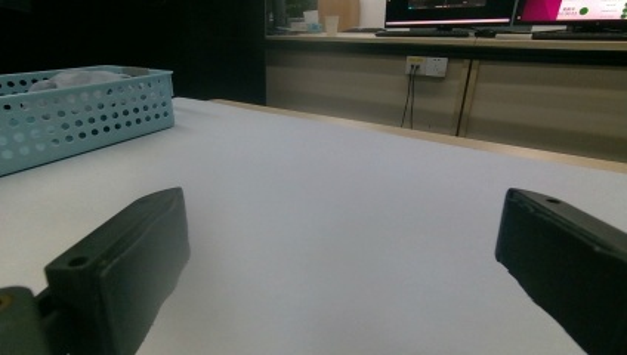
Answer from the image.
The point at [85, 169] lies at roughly 36.9 centimeters from the camera.
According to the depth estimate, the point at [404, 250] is 23.6 centimeters from the camera.
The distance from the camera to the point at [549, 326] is 17.7 centimeters.
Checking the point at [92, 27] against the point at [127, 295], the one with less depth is the point at [127, 295].
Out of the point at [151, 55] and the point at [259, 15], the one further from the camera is the point at [259, 15].
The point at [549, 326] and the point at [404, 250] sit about 9.2 centimeters from each other.
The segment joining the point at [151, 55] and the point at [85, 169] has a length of 77.4 centimeters.
